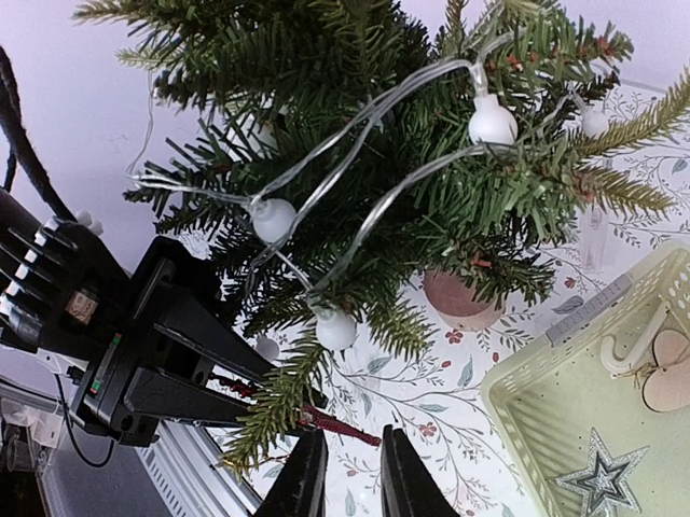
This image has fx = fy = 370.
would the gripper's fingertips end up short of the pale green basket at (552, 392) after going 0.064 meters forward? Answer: Yes
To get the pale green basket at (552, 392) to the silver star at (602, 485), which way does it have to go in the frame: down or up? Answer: down
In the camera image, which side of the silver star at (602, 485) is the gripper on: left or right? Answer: left
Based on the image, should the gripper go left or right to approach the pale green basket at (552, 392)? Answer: right
